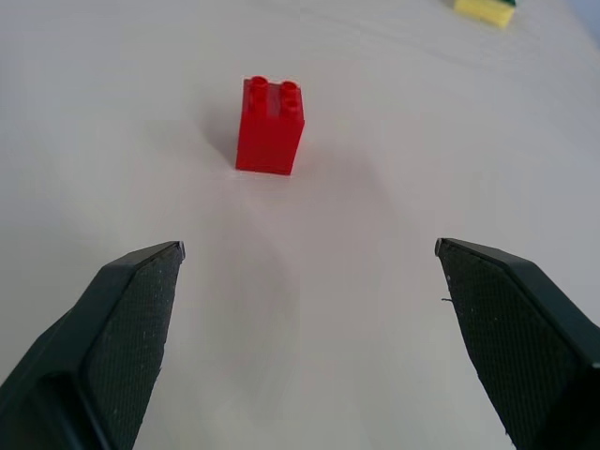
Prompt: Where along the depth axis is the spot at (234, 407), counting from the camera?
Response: 12.2 cm

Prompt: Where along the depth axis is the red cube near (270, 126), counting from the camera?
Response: 18.4 cm

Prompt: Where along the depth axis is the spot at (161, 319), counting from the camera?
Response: 8.6 cm

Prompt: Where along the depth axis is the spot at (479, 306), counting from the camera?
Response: 8.2 cm

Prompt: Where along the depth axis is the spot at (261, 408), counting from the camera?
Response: 12.5 cm

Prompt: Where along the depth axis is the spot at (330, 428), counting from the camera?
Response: 12.2 cm

